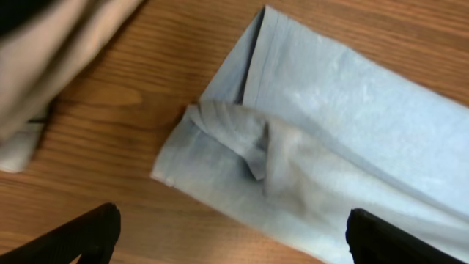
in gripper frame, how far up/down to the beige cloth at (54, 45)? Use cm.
6.1 cm up
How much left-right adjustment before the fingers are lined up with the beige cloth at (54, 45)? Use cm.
7.7 cm left
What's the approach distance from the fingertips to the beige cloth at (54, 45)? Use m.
0.037 m
